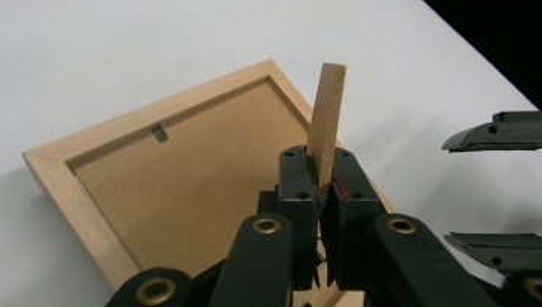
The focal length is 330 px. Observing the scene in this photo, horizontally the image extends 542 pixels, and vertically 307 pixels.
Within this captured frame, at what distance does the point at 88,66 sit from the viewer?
172 mm

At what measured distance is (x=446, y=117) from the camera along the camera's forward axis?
296 millimetres

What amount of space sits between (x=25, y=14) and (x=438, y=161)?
0.926 feet

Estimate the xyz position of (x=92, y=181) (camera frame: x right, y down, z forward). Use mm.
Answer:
(-57, 9, 108)

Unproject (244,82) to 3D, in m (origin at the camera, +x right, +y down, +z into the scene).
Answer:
(-0.014, -0.038, 0.176)

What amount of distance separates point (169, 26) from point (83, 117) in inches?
3.28

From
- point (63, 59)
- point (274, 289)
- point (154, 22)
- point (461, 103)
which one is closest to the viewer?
point (274, 289)

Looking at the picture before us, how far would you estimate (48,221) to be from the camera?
13.2 centimetres

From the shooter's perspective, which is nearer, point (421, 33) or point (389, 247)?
point (389, 247)

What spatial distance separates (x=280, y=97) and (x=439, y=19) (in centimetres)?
32.3

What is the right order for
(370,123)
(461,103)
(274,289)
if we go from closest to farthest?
(274,289) < (370,123) < (461,103)

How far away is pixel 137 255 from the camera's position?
0.105m

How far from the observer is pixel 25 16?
0.562 feet

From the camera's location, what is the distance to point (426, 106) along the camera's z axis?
289 mm

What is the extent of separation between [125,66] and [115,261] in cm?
11.8

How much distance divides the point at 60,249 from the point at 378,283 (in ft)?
0.399

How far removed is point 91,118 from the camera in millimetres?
160

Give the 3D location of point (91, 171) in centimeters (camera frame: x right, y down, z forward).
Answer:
(-5.9, 0.6, 11.0)

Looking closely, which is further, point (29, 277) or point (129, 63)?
point (129, 63)

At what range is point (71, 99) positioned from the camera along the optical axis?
161mm

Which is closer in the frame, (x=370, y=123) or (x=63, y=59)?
(x=63, y=59)

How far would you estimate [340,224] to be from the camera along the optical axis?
7.4cm

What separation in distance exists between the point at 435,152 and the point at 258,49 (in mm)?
161
